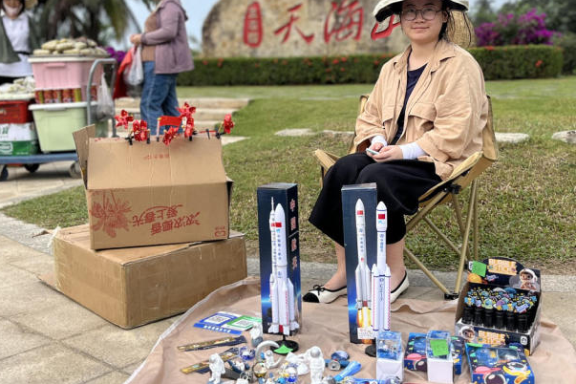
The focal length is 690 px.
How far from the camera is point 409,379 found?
2.60m

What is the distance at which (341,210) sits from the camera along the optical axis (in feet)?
11.1

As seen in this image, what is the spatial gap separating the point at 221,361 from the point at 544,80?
15867 mm

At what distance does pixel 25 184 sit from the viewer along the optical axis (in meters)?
7.24

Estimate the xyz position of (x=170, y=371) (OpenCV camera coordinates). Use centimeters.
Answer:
(-46, 71, 274)

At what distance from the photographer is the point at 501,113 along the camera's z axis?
9.14 m

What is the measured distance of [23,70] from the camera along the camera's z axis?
7867 millimetres

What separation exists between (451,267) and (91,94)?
4535mm

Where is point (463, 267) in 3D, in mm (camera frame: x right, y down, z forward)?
(910, 393, 3569)

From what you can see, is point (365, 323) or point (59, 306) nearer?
point (365, 323)

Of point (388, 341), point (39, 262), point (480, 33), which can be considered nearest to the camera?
point (388, 341)

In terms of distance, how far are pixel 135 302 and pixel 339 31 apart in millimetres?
15736

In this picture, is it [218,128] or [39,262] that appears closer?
[218,128]

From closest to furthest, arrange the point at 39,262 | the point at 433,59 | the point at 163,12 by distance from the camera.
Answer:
the point at 433,59 → the point at 39,262 → the point at 163,12

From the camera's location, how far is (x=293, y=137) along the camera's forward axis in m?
7.87

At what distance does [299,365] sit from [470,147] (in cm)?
147

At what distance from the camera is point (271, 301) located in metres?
2.97

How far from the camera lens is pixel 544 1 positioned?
32716mm

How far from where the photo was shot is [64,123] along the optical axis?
23.4 ft

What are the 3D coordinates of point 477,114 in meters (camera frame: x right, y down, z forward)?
(0.95, -0.39, 3.44)

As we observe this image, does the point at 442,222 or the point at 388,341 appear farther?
the point at 442,222

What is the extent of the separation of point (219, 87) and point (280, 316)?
15679 mm

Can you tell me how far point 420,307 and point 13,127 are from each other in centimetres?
528
